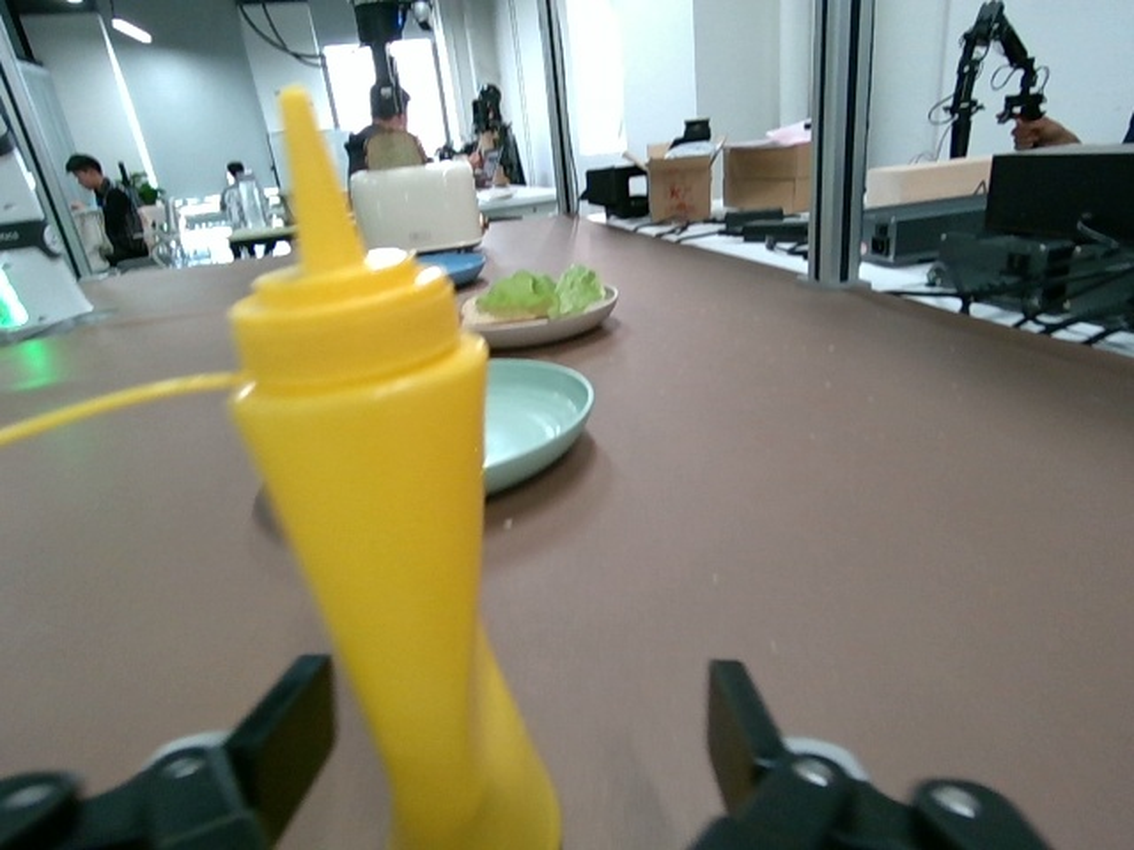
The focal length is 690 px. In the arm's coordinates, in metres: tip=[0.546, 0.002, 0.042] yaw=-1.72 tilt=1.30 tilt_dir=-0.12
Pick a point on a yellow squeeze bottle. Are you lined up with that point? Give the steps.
Yellow squeeze bottle: at (357, 402)
Where the gripper would land, going straight down: (542, 768)
Offset right in the picture ≈ -0.013 m
Offset up in the picture ≈ -0.032 m (measured in the arm's xy plane; from this camera angle, the point appears above the landing spot)
Picture right, in the arm's axes = (cos(yaw), sin(yaw)) = (cos(-1.72), sin(-1.72)) = (-0.149, -0.989)
Picture up, in the arm's axes = (-sin(yaw), cos(yaw)) = (0.989, -0.149)
Move = offset right × picture right + offset up × picture up = -0.013 × (-0.149, -0.989) + (-0.032) × (0.989, -0.149) = (-0.030, 0.018) m
Goal = tip + move = (0.546, 0.002) + (-0.030, 0.018) = (0.516, 0.020) m
Length of the move = √((-0.030)² + 0.018²) = 0.035 m
Lined up (within 0.02 m)? 0.035 ≥ 0.02, so no
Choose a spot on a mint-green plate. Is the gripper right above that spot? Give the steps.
Mint-green plate: at (541, 402)
Where the gripper would land, going straight down: (542, 768)
Offset right in the picture ≈ -0.009 m
Offset up in the picture ≈ 0.295 m
Picture right, in the arm's axes = (cos(yaw), sin(yaw)) = (cos(-1.72), sin(-1.72)) = (-0.149, -0.989)
Picture up, in the arm's axes = (-sin(yaw), cos(yaw)) = (0.989, -0.149)
Move = offset right × picture right + offset up × picture up = -0.009 × (-0.149, -0.989) + 0.295 × (0.989, -0.149) = (0.293, -0.035) m
Goal = tip + move = (0.546, 0.002) + (0.293, -0.035) = (0.839, -0.033) m
Length of the move = √(0.293² + (-0.035)²) = 0.295 m
Lined up (within 0.02 m)? 0.295 ≥ 0.02, so no
